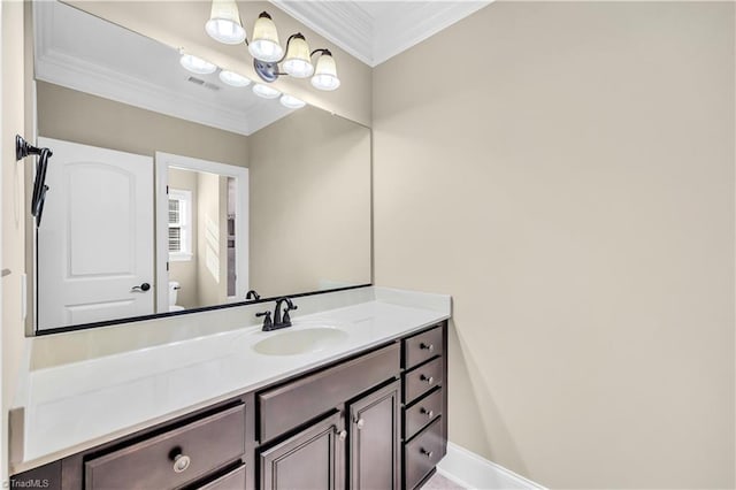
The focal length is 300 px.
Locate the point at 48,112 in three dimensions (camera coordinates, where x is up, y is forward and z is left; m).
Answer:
(0.45, 1.02, 1.08)

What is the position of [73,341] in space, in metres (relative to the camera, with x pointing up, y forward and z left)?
(-0.33, 1.03, 1.00)

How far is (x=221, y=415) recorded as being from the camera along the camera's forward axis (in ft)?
2.73

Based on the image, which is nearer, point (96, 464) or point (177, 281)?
point (96, 464)

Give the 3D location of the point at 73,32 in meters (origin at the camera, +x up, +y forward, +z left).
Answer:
(0.75, 1.07, 1.04)

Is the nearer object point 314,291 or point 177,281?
point 177,281

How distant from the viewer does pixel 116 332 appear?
3.65ft

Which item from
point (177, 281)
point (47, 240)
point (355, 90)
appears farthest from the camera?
point (355, 90)

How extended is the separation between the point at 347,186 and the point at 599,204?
1362 millimetres

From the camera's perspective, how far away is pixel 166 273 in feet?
4.13

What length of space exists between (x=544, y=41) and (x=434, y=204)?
895 millimetres

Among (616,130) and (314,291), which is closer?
(616,130)

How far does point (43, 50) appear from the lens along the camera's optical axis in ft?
3.30

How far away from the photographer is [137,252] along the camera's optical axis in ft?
3.92

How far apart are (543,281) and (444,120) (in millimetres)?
1012

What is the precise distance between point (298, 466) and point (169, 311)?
78cm

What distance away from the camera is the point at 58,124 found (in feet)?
3.43

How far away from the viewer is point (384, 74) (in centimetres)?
204

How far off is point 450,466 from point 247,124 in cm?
212

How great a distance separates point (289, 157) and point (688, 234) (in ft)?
5.87

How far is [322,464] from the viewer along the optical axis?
1.07 m

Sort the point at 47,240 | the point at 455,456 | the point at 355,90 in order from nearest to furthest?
1. the point at 47,240
2. the point at 455,456
3. the point at 355,90

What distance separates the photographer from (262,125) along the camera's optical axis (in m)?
1.60
